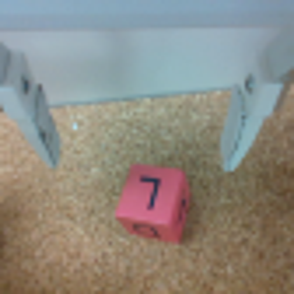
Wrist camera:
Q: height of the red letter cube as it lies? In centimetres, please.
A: 3.7
